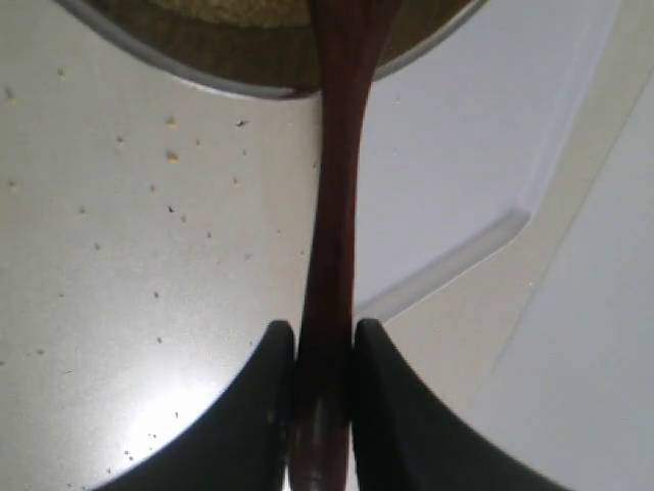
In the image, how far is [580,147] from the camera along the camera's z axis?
1.322ft

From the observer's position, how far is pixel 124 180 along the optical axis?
0.178 meters

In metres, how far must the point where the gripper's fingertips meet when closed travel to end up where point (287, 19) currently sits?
0.082

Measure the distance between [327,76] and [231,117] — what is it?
0.091 meters

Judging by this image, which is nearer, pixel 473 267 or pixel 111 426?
pixel 111 426

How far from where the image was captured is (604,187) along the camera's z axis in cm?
46.6

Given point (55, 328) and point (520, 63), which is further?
point (520, 63)

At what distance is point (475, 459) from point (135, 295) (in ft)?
0.594

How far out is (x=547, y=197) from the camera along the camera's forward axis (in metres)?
0.429

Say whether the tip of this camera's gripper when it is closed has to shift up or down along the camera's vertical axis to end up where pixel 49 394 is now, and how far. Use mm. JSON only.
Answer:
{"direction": "down", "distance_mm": 43}

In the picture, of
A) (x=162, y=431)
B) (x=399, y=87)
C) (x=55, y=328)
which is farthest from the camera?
(x=162, y=431)

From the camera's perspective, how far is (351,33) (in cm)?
10.2

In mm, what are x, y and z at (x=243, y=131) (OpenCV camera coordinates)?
(-31, -36, 195)

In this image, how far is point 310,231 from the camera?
0.262m

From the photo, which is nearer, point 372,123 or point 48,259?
point 48,259

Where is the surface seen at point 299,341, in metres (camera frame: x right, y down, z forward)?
(-0.005, 0.025, 0.107)

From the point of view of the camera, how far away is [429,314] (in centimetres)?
44.5

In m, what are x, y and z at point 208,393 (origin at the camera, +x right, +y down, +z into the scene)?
(-0.070, 0.102, 0.306)

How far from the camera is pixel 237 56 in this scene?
0.360ft

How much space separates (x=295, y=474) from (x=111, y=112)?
120 mm

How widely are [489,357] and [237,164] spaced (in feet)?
1.904

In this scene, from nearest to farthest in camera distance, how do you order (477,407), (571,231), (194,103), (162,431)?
(194,103)
(162,431)
(571,231)
(477,407)

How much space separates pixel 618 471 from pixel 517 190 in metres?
0.430

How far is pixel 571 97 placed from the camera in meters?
0.328

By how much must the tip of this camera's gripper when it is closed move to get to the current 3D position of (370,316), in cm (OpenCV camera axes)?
(3.3, 3.4, 24.1)

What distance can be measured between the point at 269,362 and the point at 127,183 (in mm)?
112

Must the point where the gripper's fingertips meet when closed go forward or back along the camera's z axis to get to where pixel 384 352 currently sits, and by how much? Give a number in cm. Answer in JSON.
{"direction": "back", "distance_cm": 2.0}
